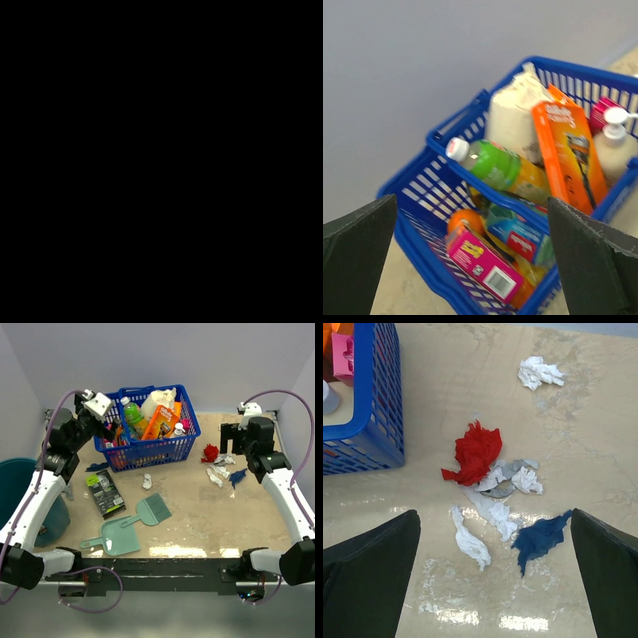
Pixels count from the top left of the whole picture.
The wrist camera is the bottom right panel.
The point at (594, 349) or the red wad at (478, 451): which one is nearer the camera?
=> That would be the red wad at (478, 451).
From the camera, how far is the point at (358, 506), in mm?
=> Looks like 394mm.
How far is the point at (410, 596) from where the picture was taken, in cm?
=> It's roughly 36cm from the lens.
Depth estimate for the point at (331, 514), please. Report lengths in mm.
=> The point at (331, 514) sits about 393mm away.
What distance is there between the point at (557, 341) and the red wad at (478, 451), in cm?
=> ~26cm
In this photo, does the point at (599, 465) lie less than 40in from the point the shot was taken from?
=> Yep
